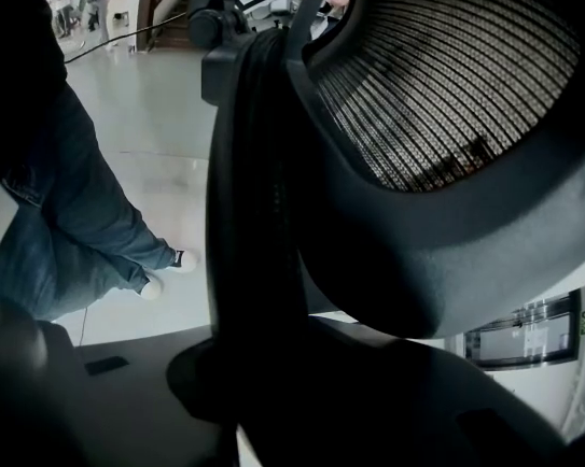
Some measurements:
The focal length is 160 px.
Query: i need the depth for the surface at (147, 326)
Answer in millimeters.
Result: The surface at (147, 326) appears at a camera distance of 647 millimeters.
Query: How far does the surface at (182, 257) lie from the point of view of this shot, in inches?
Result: The distance between the lens and the surface at (182, 257) is 34.5 inches.
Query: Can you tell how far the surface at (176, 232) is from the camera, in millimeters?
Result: The surface at (176, 232) sits 908 millimeters from the camera.
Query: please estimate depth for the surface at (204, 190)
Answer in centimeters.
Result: The surface at (204, 190) is at a depth of 108.2 centimeters.
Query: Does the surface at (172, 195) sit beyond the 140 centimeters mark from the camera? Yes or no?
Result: no
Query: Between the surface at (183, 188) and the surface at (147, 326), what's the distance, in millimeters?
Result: Straight-line distance, the surface at (183, 188) to the surface at (147, 326): 923 millimeters.
